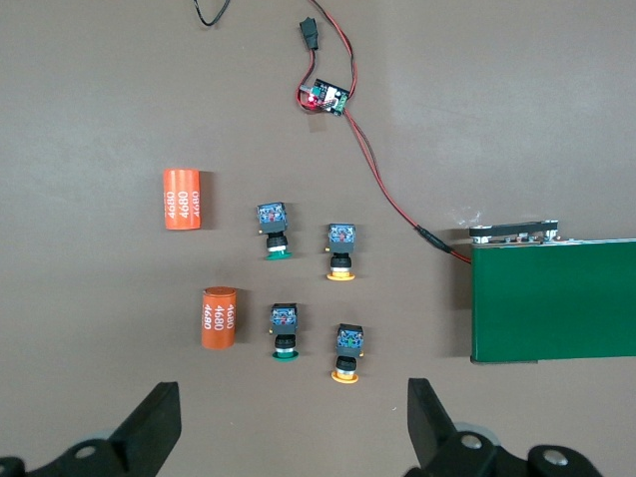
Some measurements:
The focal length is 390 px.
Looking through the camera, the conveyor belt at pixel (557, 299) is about 48 cm away.
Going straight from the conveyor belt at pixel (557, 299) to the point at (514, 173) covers 18 cm.
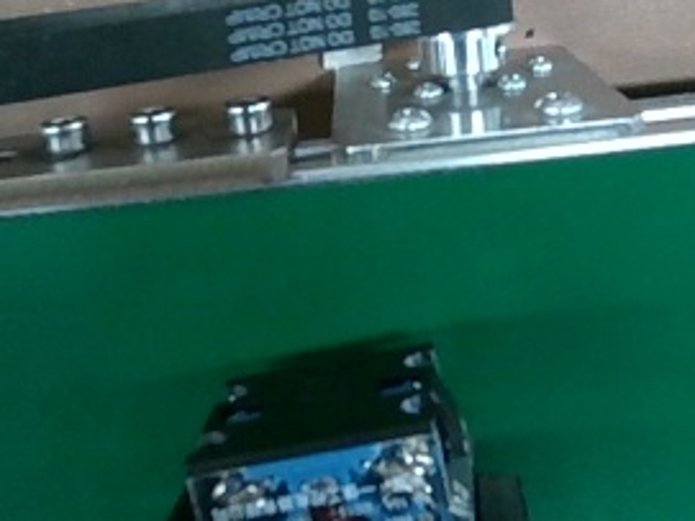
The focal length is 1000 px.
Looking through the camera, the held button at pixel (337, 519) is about 13 cm away.
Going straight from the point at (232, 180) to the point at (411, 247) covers 3 cm.
